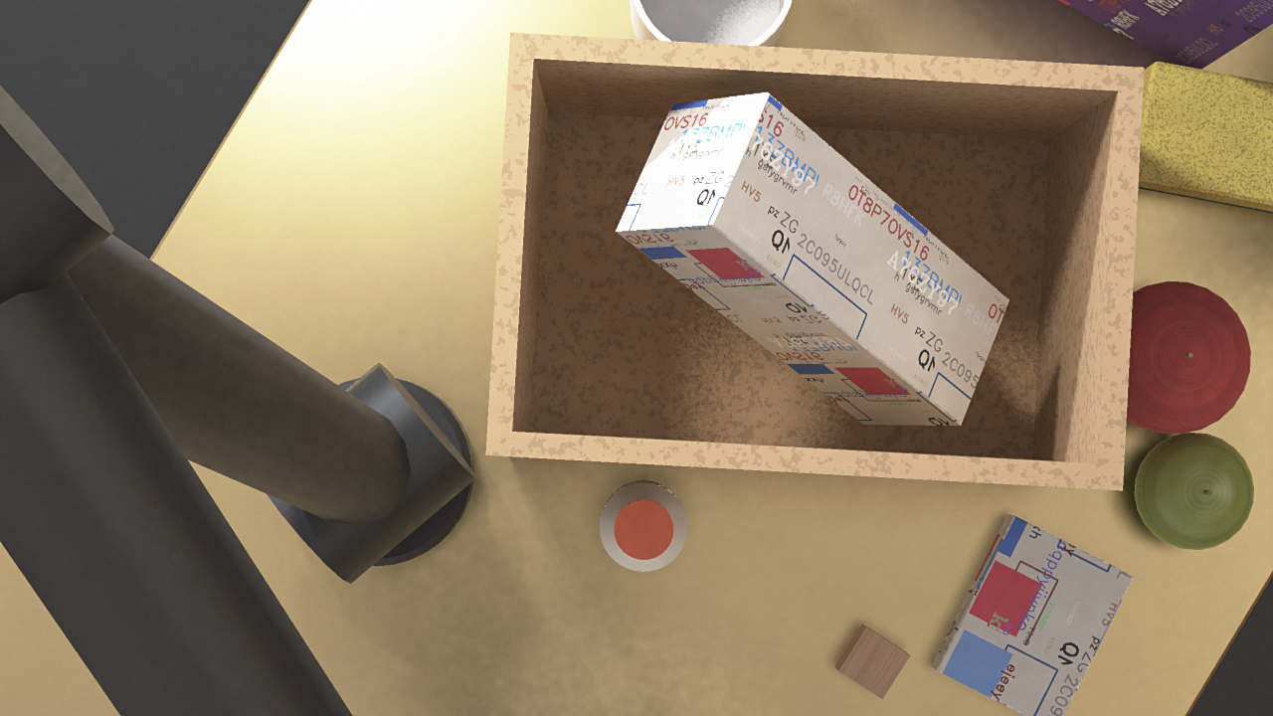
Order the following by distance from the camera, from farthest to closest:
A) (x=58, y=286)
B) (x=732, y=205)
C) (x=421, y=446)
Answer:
(x=421, y=446)
(x=732, y=205)
(x=58, y=286)

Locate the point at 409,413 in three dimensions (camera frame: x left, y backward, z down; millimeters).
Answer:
(114, -1381, 28)

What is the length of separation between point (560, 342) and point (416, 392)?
8.7cm

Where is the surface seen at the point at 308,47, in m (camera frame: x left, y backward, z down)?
(0.181, -1.520, -0.172)

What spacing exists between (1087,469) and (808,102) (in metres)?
0.250

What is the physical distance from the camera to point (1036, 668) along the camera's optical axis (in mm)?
1483

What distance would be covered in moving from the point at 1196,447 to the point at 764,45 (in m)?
0.315

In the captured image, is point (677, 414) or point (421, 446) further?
point (677, 414)

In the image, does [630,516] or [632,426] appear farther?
[632,426]

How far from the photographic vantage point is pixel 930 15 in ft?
4.989

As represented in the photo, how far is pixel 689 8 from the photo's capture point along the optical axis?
4.976 feet

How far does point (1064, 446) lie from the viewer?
55.14 inches

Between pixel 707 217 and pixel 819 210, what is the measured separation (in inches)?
2.63

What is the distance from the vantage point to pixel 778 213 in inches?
50.67

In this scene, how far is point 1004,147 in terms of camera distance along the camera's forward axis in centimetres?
151.6

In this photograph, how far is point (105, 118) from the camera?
2.282 m

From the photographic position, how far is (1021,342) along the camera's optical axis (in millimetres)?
1513
